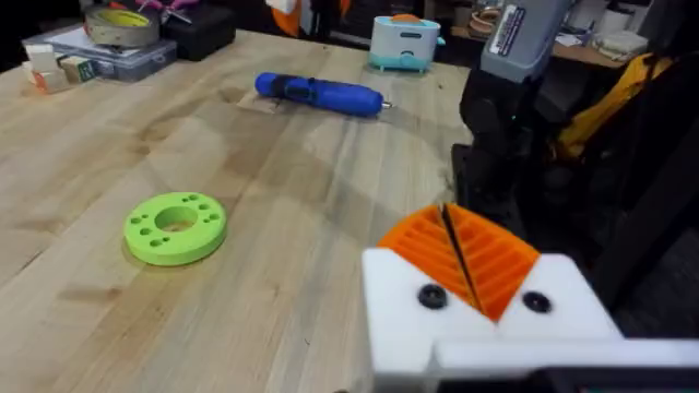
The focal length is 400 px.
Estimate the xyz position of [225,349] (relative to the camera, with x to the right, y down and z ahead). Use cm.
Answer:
(-9.0, 11.1, 29.6)

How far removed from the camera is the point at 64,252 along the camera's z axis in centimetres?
35.0

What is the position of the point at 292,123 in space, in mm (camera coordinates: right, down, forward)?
(-80, -113, 588)

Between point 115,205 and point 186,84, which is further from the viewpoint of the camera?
point 186,84

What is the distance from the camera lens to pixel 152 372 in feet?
0.904

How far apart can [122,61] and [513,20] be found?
0.559m

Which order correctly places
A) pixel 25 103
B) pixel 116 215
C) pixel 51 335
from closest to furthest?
pixel 51 335
pixel 116 215
pixel 25 103

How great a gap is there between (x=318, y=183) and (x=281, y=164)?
0.059m

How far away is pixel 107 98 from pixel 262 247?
1.272 feet

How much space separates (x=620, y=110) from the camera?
4.283ft

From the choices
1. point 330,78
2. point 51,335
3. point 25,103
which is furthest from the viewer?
point 330,78

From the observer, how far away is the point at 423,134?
24.08 inches

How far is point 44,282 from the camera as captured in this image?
12.72 inches

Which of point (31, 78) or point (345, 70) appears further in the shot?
point (345, 70)

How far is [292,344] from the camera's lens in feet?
1.002

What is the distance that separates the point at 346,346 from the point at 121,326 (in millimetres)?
171

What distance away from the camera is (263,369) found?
11.30 inches

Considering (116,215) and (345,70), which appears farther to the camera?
(345,70)

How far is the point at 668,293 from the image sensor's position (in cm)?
136.8

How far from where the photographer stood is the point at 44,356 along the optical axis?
0.905ft

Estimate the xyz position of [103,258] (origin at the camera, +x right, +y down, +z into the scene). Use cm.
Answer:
(-21.4, 5.1, 35.0)

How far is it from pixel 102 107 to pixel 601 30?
83.74 inches

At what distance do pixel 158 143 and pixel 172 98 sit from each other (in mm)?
133
